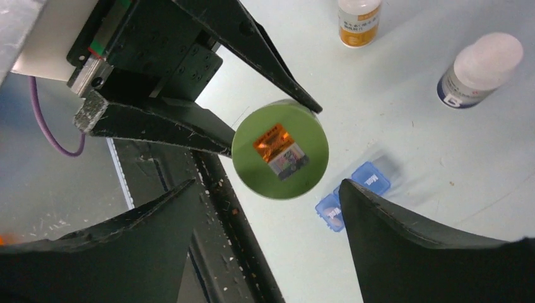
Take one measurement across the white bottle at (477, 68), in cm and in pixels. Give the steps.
True size ≈ 4.8 cm
Edge pixels: (463, 49), (494, 89)
Size in the image = √((494 − 463)² + (89 − 49)²) = 51 px
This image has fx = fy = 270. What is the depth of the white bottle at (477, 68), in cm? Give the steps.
Depth = focal length × true size / size in the image = 270 × 4.8 / 51 = 25.4 cm
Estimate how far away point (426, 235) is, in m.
0.073
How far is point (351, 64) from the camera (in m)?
0.366
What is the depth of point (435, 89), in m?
0.331
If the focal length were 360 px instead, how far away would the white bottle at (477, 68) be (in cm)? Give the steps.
Depth = focal length × true size / size in the image = 360 × 4.8 / 51 = 33.9 cm
